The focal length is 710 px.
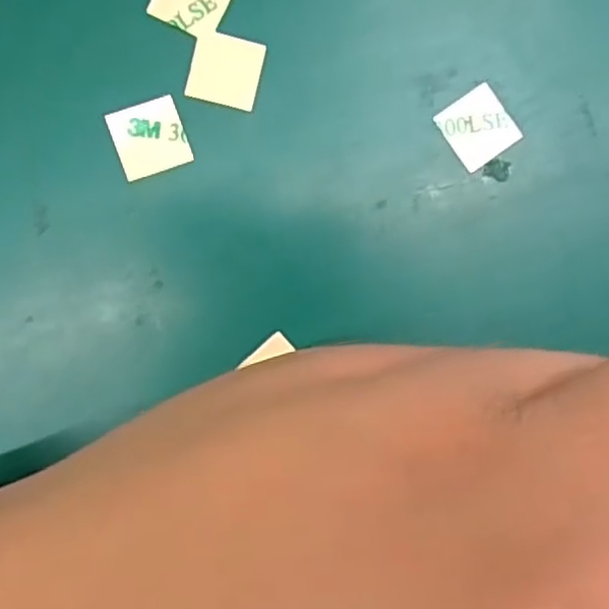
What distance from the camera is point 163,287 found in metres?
0.15

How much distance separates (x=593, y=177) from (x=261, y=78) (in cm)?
7.9

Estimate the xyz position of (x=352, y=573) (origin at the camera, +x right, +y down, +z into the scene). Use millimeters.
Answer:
(5, 28, 76)

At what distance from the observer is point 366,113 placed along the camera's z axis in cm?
16.0

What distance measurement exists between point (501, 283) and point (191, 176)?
7.4 cm

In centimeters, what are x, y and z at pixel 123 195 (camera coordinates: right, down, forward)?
(-4.0, -2.4, 15.3)

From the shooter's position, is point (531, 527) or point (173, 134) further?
point (173, 134)

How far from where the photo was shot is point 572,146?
16.4 cm

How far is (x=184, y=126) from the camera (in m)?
0.15

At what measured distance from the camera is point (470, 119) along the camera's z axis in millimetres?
161

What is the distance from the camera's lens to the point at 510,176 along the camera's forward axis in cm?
16.2

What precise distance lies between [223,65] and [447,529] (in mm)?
115

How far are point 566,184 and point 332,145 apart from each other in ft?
0.18

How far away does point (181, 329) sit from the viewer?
0.508 ft

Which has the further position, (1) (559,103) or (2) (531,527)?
(1) (559,103)

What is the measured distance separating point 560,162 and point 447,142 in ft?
0.09

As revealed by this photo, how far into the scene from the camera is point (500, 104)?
6.38 inches

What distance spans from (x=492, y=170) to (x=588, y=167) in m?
0.02

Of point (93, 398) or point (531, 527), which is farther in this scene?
point (93, 398)

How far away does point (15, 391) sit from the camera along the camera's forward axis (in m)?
0.15

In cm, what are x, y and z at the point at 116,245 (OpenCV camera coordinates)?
(-4.1, -1.3, 15.2)
